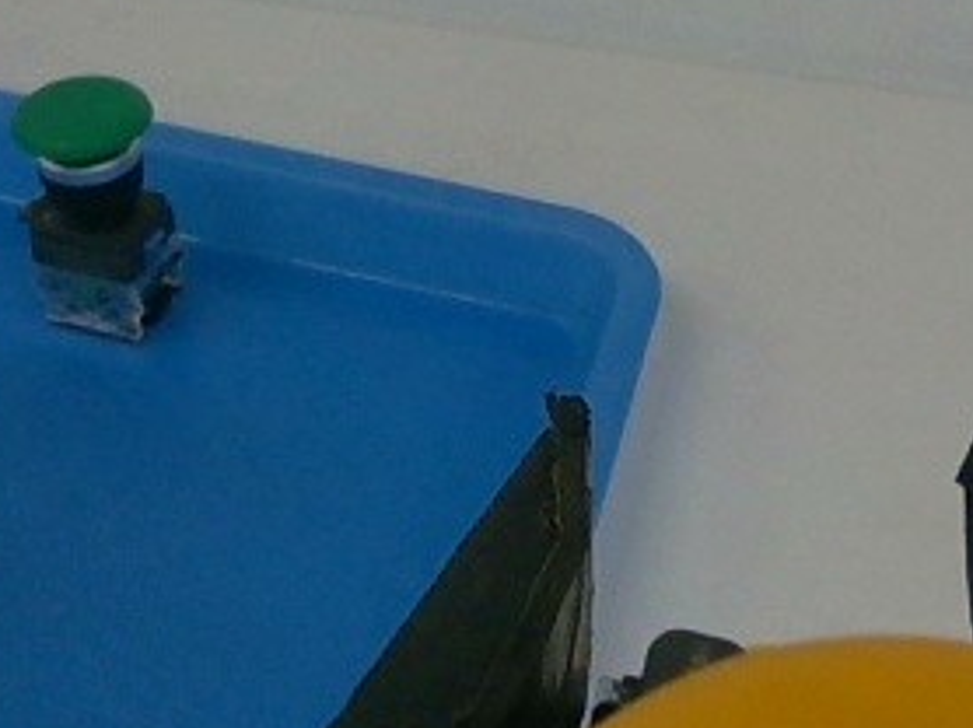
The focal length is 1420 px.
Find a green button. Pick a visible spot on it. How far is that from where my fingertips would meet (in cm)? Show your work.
Where the fingertips would meet: pixel (768, 485), depth: about 10.1 cm
Green button: pixel (85, 120), depth: about 39.4 cm
Forward = object depth - fingertip depth = 39.4 - 10.1 = 29.3 cm
Right of the fingertips: about -16.4 cm
Down from the fingertips: about -3.6 cm
Total distance = sqrt(forward^2 + right^2 + down^2) = sqrt(29.3^2 + (-16.4)^2 + (-3.6)^2) = 33.8 cm
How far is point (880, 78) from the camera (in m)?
0.608
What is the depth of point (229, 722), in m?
0.333
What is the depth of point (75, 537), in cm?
37.1
